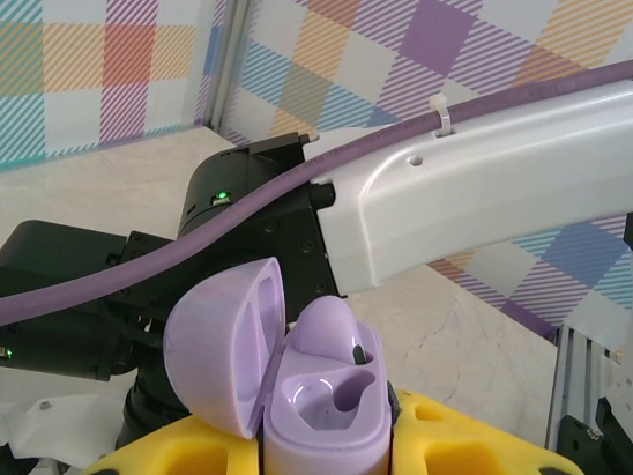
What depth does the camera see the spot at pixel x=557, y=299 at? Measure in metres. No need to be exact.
It's 0.71 m away.
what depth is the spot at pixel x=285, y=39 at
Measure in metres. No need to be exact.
Somewhere near 0.80 m.
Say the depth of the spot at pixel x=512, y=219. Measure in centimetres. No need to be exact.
Close to 19 cm.
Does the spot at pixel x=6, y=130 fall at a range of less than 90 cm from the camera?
Yes.
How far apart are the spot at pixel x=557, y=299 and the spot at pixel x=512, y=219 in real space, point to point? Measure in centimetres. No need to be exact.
roughly 62 cm
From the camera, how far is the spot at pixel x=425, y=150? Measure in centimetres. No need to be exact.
It's roughly 18 cm from the lens.
